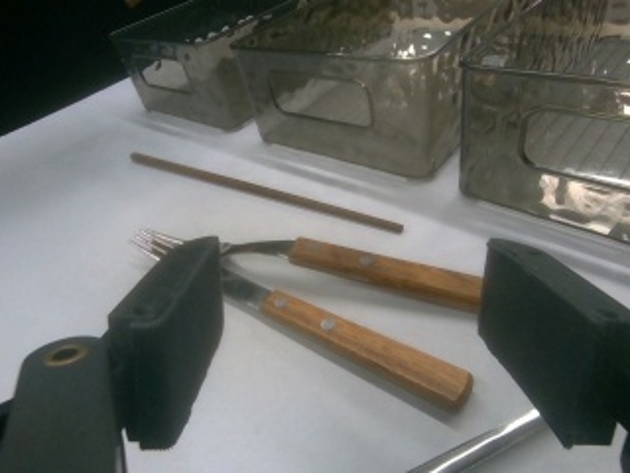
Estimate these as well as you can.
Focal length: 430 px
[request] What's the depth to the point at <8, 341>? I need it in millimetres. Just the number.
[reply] 229
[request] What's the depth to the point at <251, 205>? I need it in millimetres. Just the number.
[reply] 284
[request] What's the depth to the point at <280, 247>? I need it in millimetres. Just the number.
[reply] 217
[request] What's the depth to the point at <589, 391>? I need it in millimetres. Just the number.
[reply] 69
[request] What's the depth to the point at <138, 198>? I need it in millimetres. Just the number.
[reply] 318
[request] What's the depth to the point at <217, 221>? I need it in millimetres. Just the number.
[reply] 277
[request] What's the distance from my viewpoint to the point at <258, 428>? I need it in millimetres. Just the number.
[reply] 167
